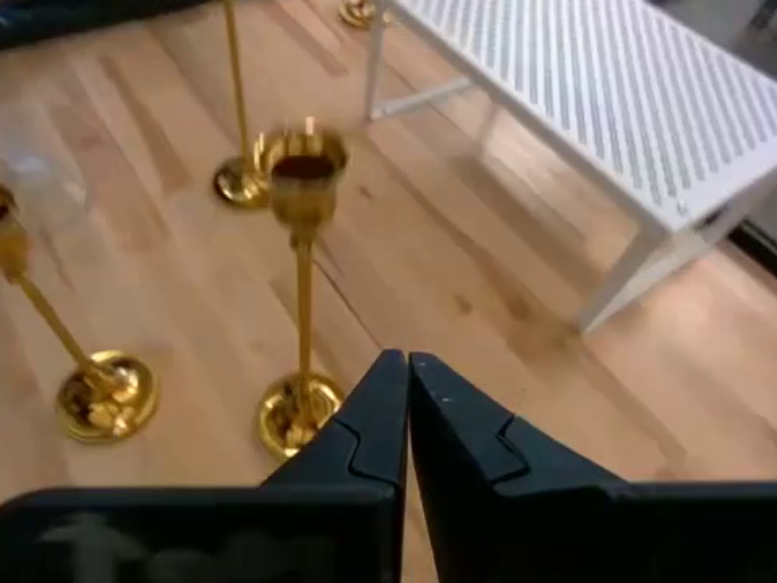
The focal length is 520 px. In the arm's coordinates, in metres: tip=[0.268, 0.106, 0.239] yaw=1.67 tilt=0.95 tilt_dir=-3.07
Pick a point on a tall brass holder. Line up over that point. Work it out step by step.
Tall brass holder: pixel (106, 404)
Going straight down, the gripper lands at: (368, 552)
Offset right in the image ~ -0.178 m
Offset up in the image ~ 0.086 m
Image right, in the arm's axes = (cos(yaw), sin(yaw)) = (cos(1.67), sin(1.67)) = (-0.099, 0.995)
Image up, in the arm's axes = (-sin(yaw), cos(yaw)) = (-0.995, -0.099)
Move = offset right * image right + offset up * image up = -0.178 * (-0.099, 0.995) + 0.086 * (-0.995, -0.099) = (-0.068, -0.186) m
Target = tip + move = (0.268, 0.106) + (-0.068, -0.186) = (0.200, -0.080) m
Distance to move = sqrt((-0.068)**2 + (-0.186)**2) = 0.198 m
Lined up already (within 0.02 m)? 0.198 >= 0.02, so no
